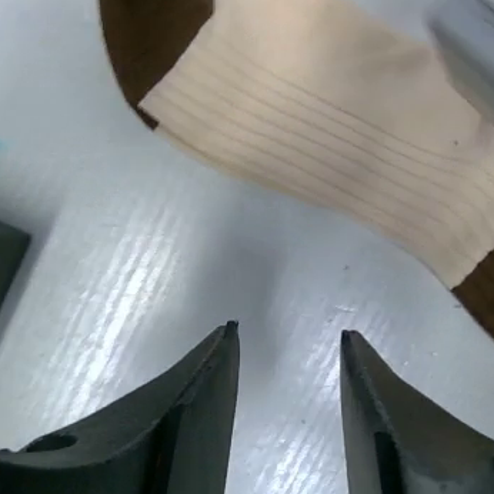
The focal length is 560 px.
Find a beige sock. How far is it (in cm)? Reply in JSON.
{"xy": [289, 90], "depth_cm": 21.7}
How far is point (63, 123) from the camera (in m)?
0.204
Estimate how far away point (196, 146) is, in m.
0.213
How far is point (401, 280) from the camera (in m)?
0.231
